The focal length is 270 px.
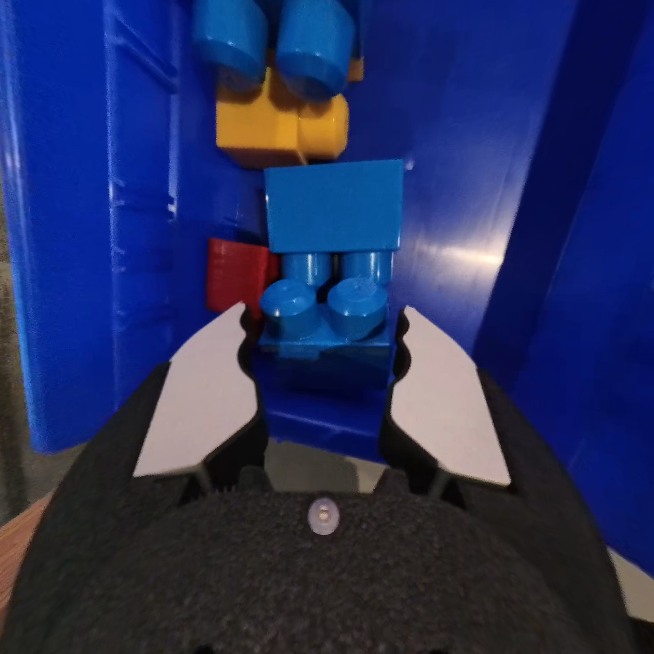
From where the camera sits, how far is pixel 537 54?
0.427ft

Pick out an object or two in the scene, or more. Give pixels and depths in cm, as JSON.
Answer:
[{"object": "blue bin", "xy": [460, 141], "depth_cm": 14.1}, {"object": "yellow block", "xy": [279, 130], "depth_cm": 12.2}, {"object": "red block", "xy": [237, 276], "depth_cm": 14.0}, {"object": "blue two-stud block", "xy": [322, 354], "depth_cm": 13.1}]

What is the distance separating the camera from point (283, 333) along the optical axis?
12.9 cm

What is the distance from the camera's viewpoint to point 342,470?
19.7 cm

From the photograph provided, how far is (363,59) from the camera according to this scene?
5.50 inches

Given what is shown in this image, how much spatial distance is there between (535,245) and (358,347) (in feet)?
0.37

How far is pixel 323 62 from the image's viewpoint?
9.3cm

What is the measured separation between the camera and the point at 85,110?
0.08 m

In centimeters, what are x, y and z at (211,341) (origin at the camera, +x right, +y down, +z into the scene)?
(-4.1, 0.5, 9.8)

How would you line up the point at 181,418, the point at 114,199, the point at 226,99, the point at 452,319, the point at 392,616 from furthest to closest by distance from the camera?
the point at 452,319, the point at 226,99, the point at 114,199, the point at 181,418, the point at 392,616

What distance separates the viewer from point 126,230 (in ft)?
0.33

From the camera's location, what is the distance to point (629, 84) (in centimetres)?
12.5

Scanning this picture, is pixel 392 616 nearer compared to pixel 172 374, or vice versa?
pixel 392 616

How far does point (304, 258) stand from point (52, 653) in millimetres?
128

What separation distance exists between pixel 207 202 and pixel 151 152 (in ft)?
0.11

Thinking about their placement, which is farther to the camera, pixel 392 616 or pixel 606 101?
pixel 606 101

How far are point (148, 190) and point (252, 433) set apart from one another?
10.0 centimetres

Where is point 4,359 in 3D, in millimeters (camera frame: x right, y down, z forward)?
(-1374, 140, 1168)
